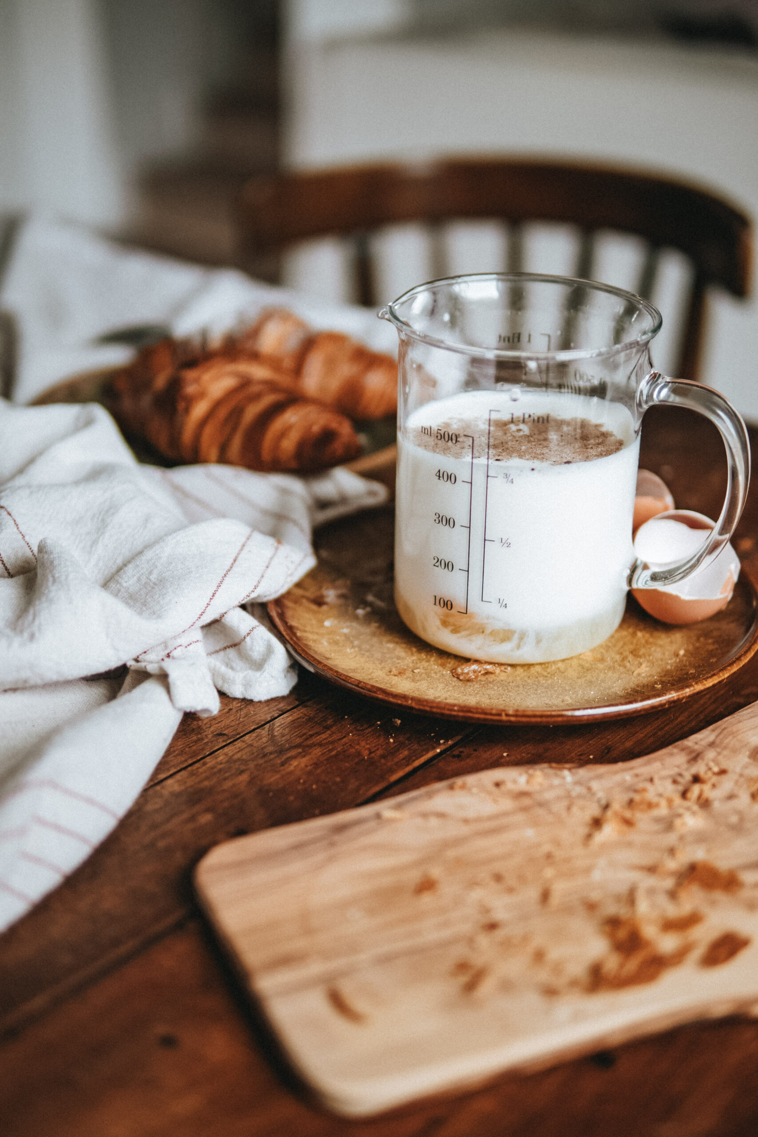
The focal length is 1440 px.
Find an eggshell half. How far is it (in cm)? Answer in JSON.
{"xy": [696, 586], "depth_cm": 54.0}
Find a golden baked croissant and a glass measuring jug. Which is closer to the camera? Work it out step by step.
Golden baked croissant: pixel (228, 411), depth ≈ 68.2 cm
Glass measuring jug: pixel (529, 461), depth ≈ 50.2 cm
Depths: 50.2 < 68.2
Closer to the camera: glass measuring jug
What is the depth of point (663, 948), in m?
0.418
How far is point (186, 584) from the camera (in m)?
0.526
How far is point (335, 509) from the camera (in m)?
0.639
